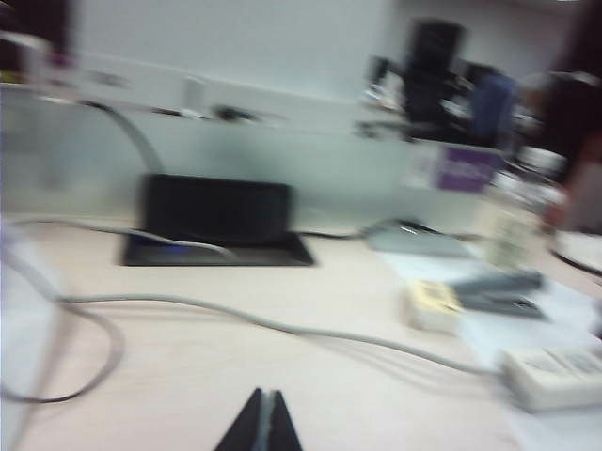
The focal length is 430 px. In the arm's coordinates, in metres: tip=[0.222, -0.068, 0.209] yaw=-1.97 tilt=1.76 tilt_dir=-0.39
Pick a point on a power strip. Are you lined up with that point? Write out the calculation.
Power strip: pixel (556, 375)
Where the gripper would land, going straight down: below the image
Gap right in the image ≈ 0.253 m
Gap up in the image ≈ 0.253 m
Image right, in the arm's axes = (cos(yaw), sin(yaw)) = (cos(-1.97), sin(-1.97)) = (-0.389, -0.921)
Image up, in the arm's axes = (-sin(yaw), cos(yaw)) = (0.921, -0.389)
Move = gap right * image right + gap up * image up = 0.253 * (-0.389, -0.921) + 0.253 * (0.921, -0.389) = (0.135, -0.331) m
New position = tip + move = (0.222, -0.068) + (0.135, -0.331) = (0.357, -0.399) m
Length of the move = sqrt(0.135^2 + (-0.331)^2) = 0.357 m
Lined up (within 0.02 m)? 0.357 >= 0.02, so no
